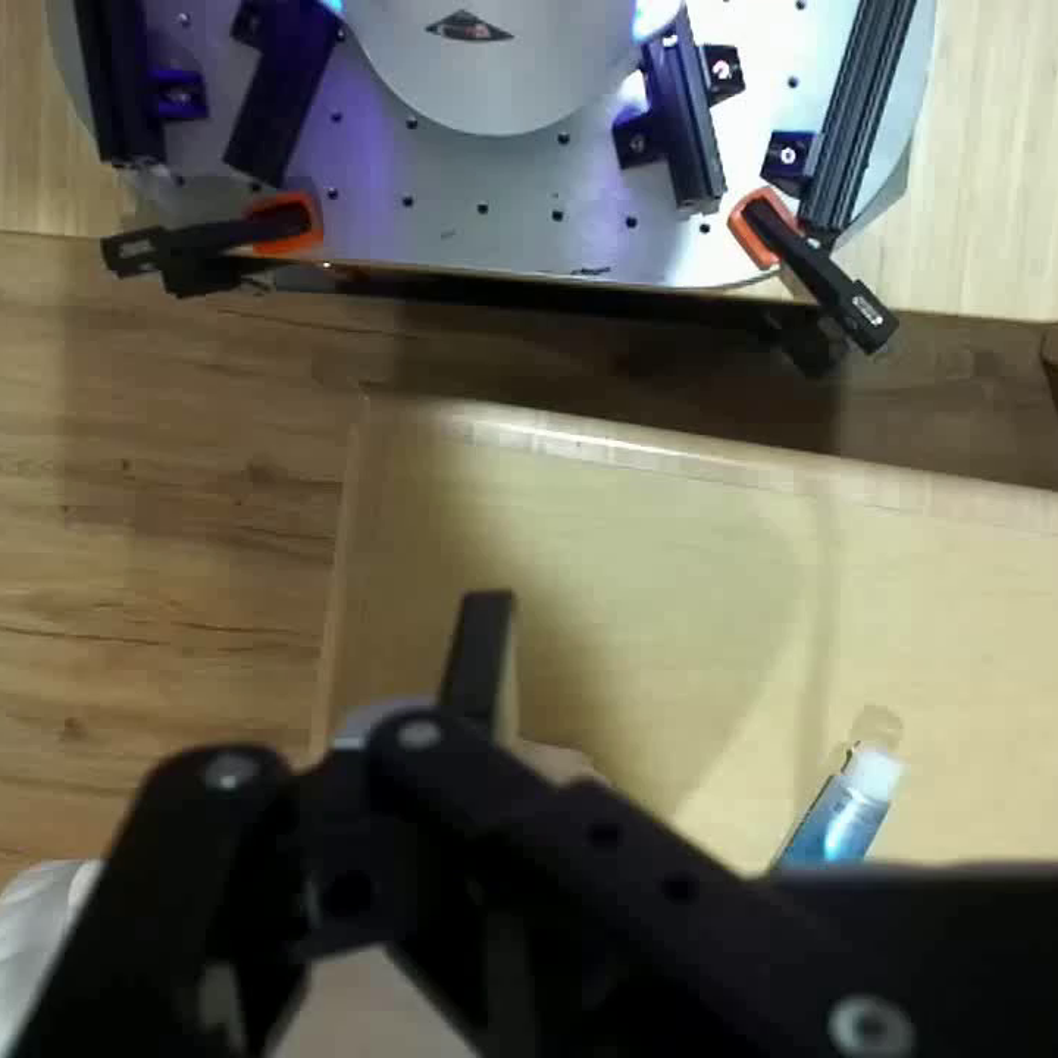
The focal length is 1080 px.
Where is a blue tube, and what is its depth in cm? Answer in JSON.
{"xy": [841, 810], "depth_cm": 66.5}
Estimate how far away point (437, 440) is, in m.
0.652
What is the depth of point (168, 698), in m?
1.383
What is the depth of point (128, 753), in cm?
139.0
